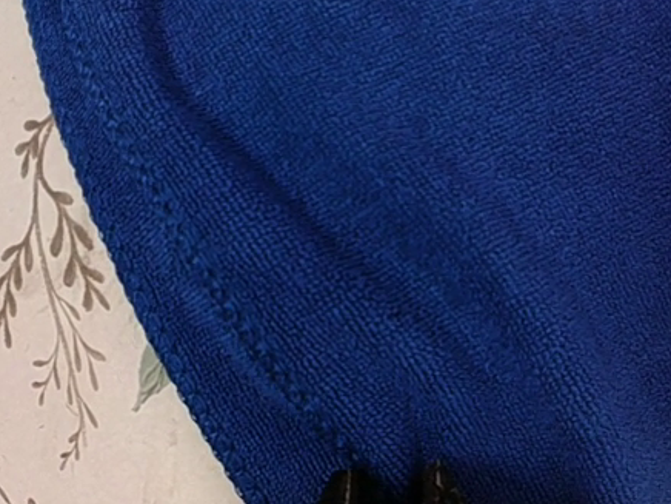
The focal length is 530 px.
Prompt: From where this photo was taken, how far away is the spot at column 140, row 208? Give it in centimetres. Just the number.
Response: 9.9

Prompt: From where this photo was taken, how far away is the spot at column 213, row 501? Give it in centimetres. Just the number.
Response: 10.1

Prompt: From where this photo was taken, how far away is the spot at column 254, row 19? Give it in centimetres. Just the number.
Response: 9.7

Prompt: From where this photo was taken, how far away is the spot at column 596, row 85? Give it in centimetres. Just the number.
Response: 9.2

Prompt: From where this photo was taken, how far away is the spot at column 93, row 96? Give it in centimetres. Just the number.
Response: 10.0

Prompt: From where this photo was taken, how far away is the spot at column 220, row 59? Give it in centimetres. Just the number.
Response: 9.8

